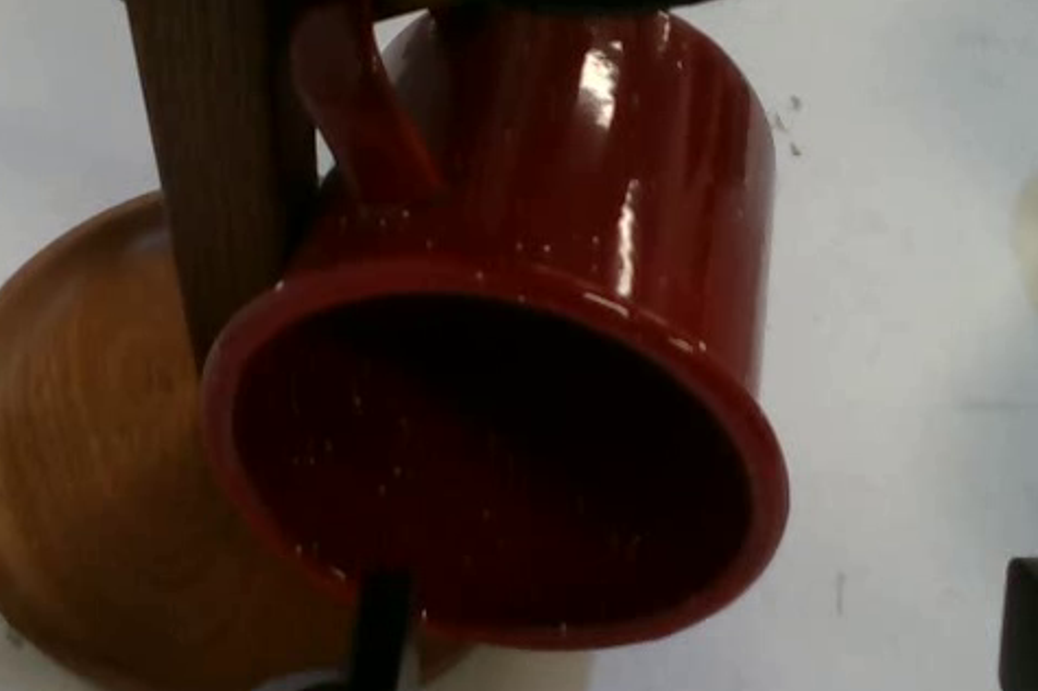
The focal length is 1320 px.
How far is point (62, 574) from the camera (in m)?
0.280
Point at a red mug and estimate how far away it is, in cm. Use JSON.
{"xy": [488, 390], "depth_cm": 28.4}
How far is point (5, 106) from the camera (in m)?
0.388
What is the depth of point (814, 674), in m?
0.296
